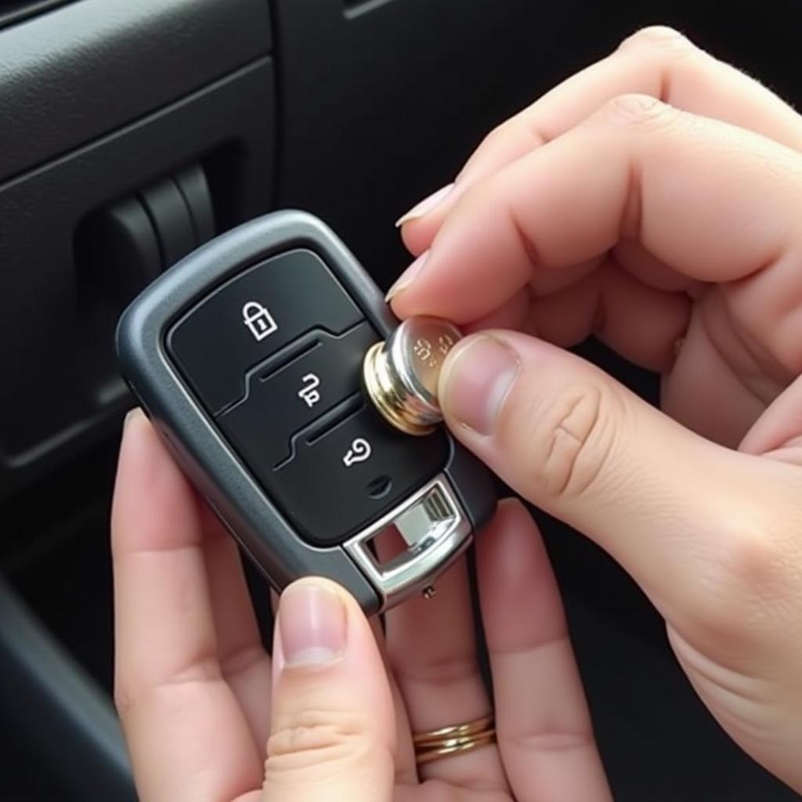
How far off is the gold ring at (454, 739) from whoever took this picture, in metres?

0.431

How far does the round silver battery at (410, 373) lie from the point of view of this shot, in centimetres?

38.6

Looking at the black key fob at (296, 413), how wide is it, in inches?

1.8

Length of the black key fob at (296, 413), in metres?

0.073

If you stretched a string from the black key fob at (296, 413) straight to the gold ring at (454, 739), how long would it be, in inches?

3.2

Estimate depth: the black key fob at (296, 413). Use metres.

0.391

